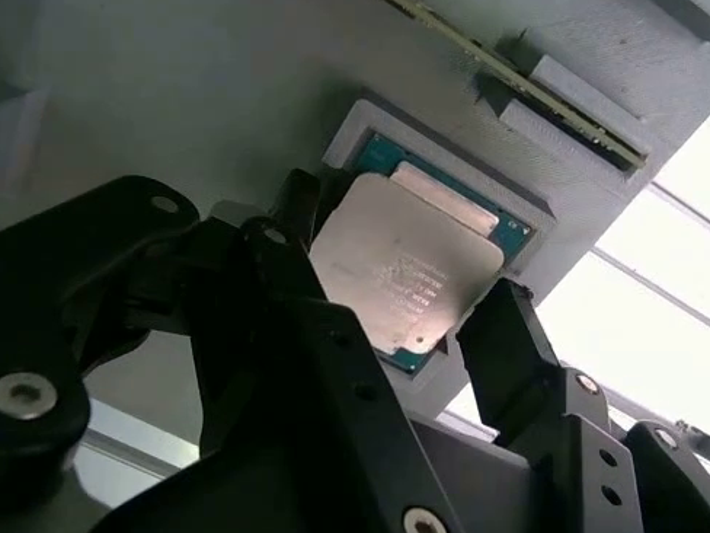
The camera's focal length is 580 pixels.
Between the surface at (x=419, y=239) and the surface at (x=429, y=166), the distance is 1.8 cm.
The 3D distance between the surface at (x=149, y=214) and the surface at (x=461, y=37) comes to 7.5 cm.
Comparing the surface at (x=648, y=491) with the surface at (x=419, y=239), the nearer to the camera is the surface at (x=648, y=491).
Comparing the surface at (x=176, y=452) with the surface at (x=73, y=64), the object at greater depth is the surface at (x=176, y=452).
